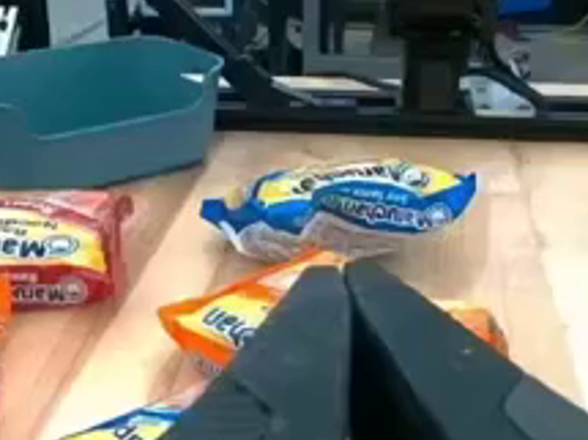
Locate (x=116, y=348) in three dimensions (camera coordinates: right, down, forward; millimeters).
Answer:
(-89, 64, 445)

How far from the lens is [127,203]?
566 millimetres

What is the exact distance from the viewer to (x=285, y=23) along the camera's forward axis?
8.172ft

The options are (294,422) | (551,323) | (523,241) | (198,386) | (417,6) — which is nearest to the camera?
(294,422)

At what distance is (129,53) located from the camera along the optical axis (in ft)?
2.419

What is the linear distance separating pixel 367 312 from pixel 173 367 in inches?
13.84

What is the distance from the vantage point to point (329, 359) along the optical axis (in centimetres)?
7.9

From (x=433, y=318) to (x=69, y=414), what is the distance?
33.5 centimetres

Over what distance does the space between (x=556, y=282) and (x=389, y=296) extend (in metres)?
0.439

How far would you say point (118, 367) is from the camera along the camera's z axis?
429mm

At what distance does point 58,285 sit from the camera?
1.544 ft

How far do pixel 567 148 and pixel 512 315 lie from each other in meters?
0.291

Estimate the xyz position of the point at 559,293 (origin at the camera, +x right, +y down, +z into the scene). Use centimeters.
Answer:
(14.5, 4.0, 49.8)

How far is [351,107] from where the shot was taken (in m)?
0.756

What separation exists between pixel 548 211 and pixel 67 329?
0.330 m

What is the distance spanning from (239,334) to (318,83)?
468mm

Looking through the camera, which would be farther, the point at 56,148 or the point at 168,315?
the point at 56,148

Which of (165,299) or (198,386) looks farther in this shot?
(165,299)

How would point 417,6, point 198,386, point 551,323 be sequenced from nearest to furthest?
point 198,386, point 551,323, point 417,6

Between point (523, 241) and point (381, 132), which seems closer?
point (523, 241)

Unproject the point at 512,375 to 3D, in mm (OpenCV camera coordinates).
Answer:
(18, 13, 76)

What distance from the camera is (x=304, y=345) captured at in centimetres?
8.1

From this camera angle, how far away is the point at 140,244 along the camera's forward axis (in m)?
0.555
